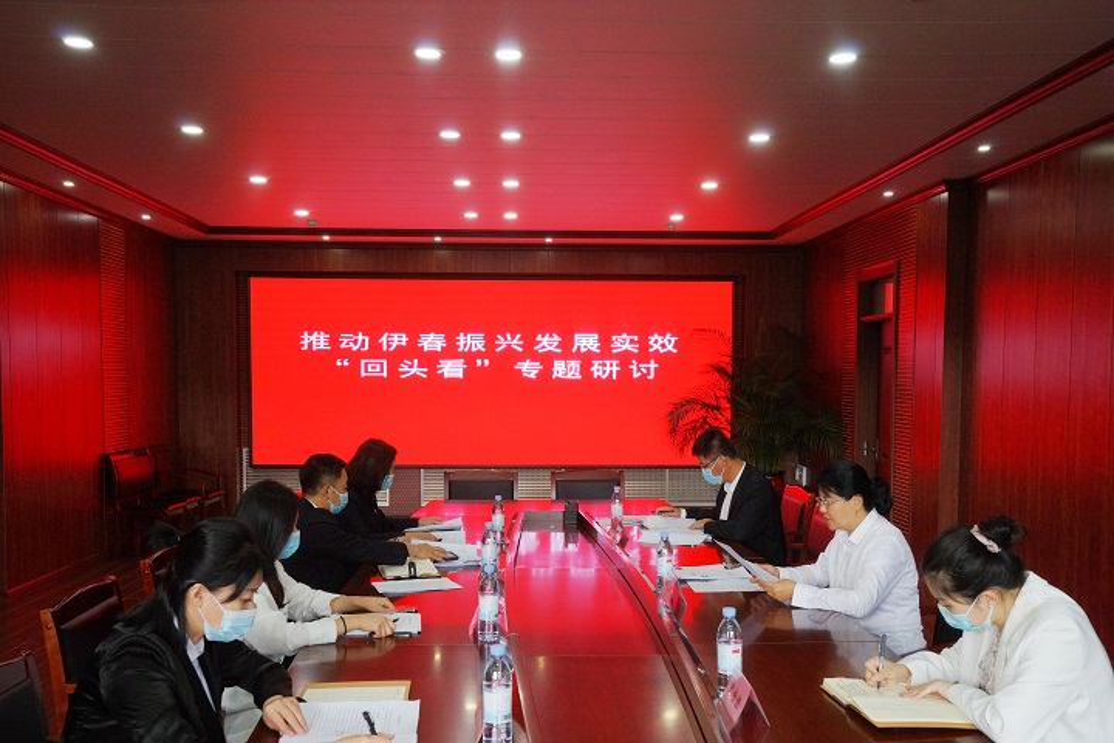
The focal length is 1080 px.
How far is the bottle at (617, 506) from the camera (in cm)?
570.0
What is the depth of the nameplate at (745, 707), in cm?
258.0
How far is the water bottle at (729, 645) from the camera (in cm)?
275.0
